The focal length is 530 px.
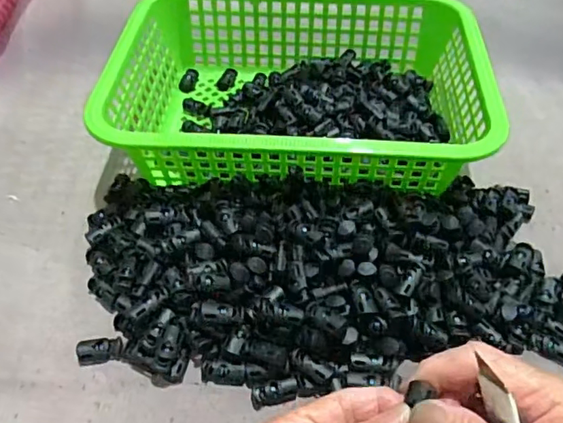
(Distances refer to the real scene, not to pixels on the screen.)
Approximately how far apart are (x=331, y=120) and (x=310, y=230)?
4.91 inches

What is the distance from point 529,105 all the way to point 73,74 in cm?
46.0

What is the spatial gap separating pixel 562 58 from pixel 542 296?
32.8 centimetres

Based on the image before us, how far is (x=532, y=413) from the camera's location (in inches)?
9.33

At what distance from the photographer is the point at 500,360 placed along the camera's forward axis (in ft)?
0.823

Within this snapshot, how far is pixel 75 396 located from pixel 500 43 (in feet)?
1.754

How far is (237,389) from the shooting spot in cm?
32.9

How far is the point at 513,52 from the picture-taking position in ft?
1.866

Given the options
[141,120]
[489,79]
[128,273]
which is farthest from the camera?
[141,120]

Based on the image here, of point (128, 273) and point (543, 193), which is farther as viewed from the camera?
point (543, 193)

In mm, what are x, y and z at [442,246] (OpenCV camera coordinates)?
(109, 24, 359)

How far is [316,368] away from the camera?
0.315 metres

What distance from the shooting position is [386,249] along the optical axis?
350 mm

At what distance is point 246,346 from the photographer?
0.328 metres

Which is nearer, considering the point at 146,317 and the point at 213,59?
the point at 146,317

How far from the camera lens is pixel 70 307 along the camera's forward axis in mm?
370

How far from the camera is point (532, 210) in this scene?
0.411 m

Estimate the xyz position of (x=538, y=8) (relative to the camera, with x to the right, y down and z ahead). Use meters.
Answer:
(0.314, -0.247, 0.642)

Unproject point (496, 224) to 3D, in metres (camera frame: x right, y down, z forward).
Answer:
(0.158, 0.010, 0.388)

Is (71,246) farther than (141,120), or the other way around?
(141,120)

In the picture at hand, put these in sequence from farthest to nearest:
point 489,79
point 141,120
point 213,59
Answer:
1. point 213,59
2. point 141,120
3. point 489,79

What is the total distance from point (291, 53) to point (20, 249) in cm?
30.4

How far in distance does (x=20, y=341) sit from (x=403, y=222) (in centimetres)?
26.7
